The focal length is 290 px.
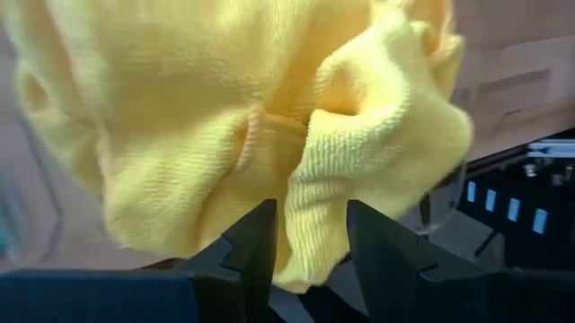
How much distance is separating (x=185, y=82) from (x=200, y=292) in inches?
5.26

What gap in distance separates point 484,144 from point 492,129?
19 mm

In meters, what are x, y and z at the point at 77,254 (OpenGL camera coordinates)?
(-0.171, -0.073, -0.232)

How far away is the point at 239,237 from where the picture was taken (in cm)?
7.3

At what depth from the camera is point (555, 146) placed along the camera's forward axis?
1.249ft

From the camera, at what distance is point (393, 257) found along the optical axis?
0.230 feet

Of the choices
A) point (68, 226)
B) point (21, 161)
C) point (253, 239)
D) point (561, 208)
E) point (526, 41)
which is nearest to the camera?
point (253, 239)

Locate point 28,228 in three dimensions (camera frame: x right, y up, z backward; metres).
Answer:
(-0.194, -0.048, -0.214)

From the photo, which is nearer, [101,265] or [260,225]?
[260,225]

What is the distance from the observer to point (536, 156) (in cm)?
39.6

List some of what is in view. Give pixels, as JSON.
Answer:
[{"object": "yellow towel", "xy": [225, 117]}]

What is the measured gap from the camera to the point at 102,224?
23.2 cm

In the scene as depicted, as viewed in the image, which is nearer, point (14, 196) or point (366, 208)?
point (366, 208)

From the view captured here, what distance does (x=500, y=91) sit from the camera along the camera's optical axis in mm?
339

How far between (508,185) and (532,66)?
0.266 meters

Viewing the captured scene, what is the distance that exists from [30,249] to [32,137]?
86 mm

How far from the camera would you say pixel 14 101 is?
189mm

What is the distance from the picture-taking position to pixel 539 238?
0.510 metres
